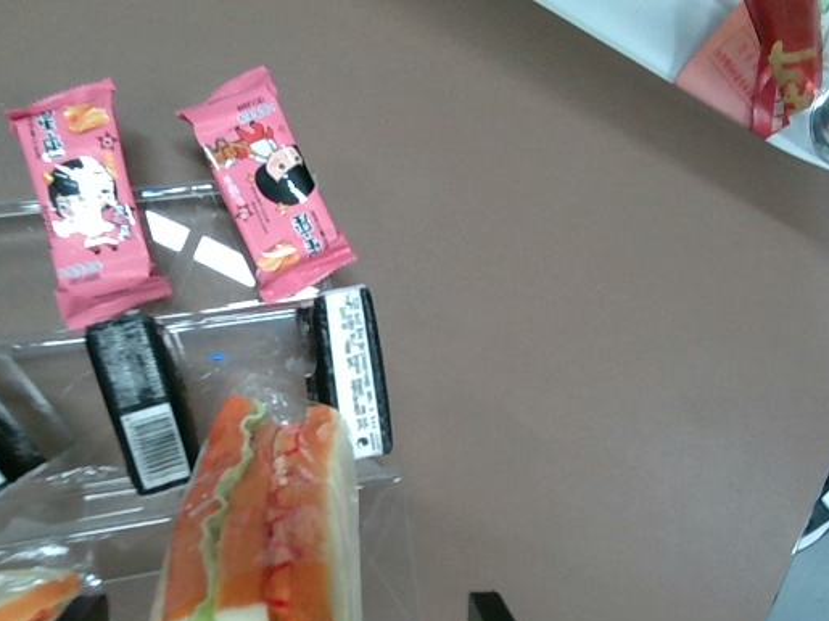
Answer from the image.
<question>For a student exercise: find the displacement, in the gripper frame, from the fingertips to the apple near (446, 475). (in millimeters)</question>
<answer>This image doesn't seem to have an apple in it.</answer>
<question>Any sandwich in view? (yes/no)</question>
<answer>yes</answer>
